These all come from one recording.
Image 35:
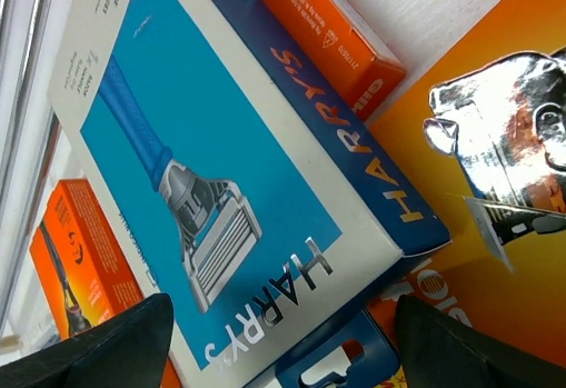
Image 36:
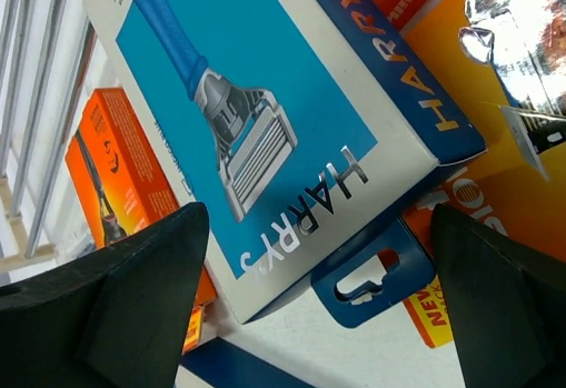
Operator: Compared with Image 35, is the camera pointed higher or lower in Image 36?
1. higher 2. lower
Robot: 2
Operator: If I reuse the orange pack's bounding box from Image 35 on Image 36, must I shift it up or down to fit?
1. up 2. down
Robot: 1
